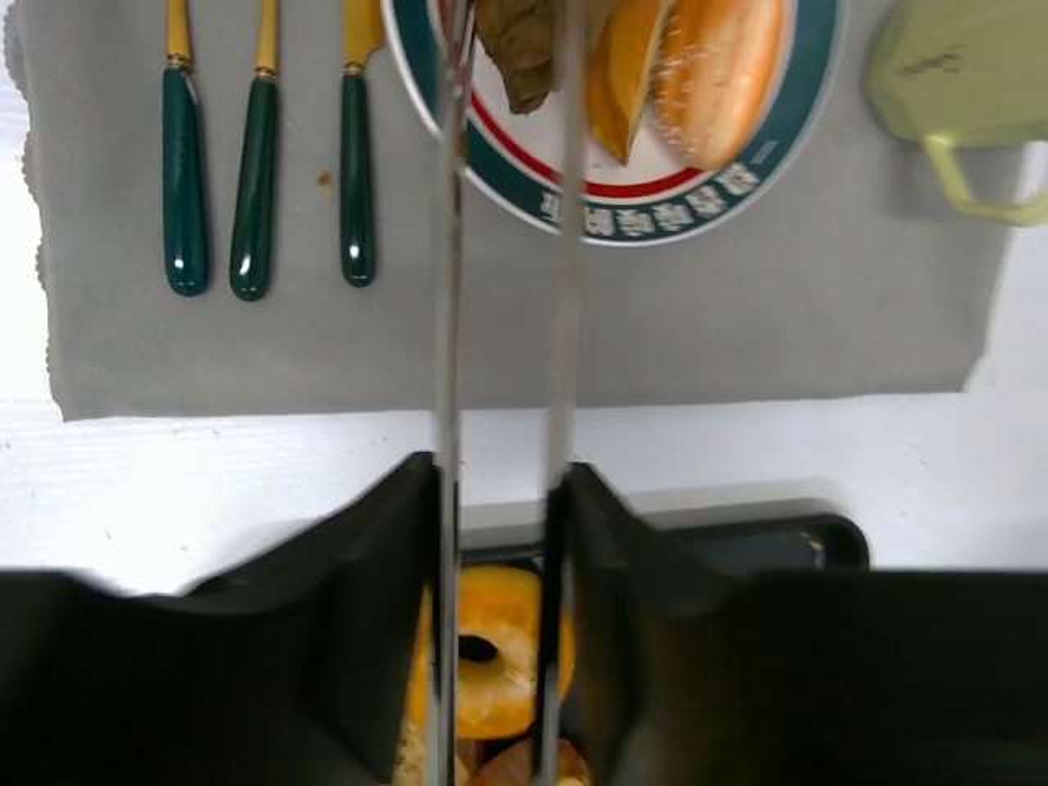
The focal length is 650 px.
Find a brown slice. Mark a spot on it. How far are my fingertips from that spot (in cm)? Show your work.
Where the fingertips would meet: at (497, 471), depth ≈ 14.9 cm
Brown slice: at (524, 56), depth ≈ 23.9 cm
Forward = object depth − fingertip depth = 23.9 − 14.9 = 9.0 cm
Right of the fingertips ≈ 0.6 cm
Down from the fingertips ≈ -14.5 cm
Total distance = √(forward² + right² + down²) = √(9.0² + 0.6² + (-14.5)²) = 17.1 cm
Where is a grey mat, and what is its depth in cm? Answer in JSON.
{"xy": [654, 328], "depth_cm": 31.0}
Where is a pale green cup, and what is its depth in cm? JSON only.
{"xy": [966, 97], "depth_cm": 26.4}
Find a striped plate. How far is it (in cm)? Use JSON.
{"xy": [654, 215], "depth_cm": 28.3}
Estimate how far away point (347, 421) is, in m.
0.291
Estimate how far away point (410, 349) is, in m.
0.283
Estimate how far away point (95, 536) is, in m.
0.273
